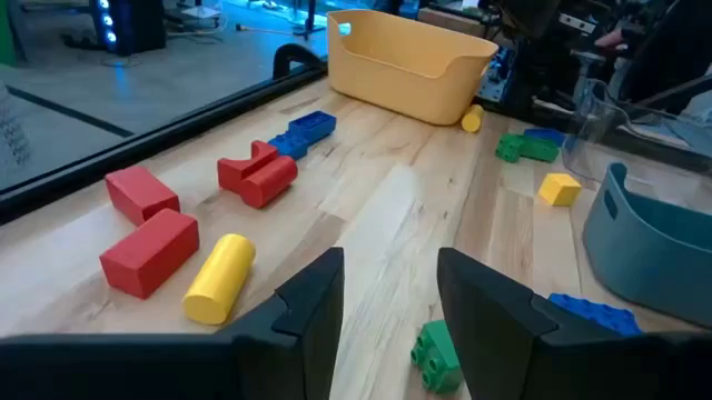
Someone behind the camera is looking at the red block at (145, 259). Which way should they turn their head to see the blue block at (616, 318), left or right?
right
If the box drawn around the blue block at (616, 318) is expanded until it covers the green block at (434, 357) too, which vertical edge of the box stays where it was, the right or left one?
right
After a horizontal flip of the picture, would the green block at (434, 357) sit further to the left or right than the yellow block at (216, 287)?
left
If the red block at (145, 259) swapped spots with whatever lies at the centre of the frame, would the red block at (145, 259) head left or right?
right
